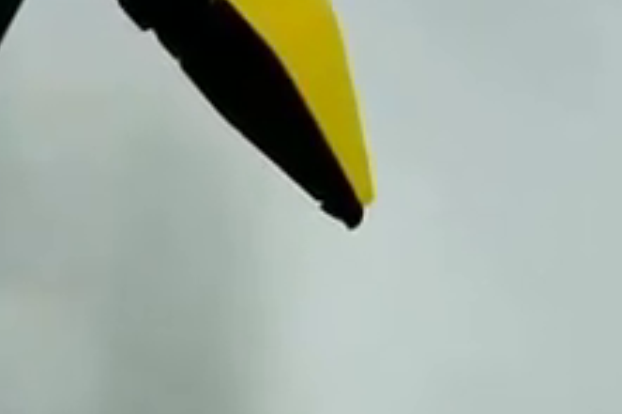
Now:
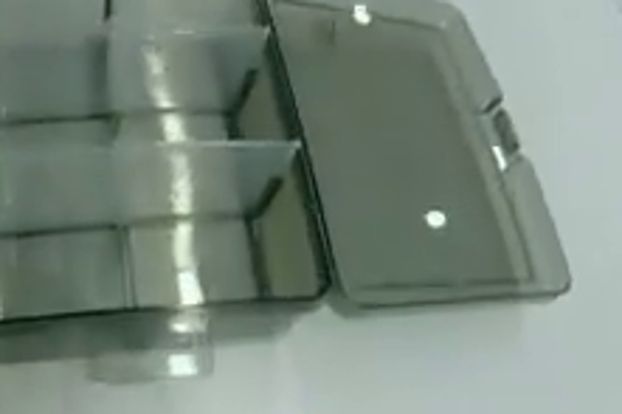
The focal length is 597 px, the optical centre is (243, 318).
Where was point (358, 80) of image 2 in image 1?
out of view
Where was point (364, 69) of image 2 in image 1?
out of view
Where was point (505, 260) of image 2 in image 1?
out of view
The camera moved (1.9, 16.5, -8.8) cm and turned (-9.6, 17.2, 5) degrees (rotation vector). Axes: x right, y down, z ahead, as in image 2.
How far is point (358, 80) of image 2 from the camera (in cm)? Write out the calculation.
Match in image 1: out of view, so can't triangulate
Depth by eye ≈ 24.2 cm
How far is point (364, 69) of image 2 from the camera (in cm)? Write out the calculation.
Match in image 1: out of view, so can't triangulate
Depth by eye ≈ 24.6 cm
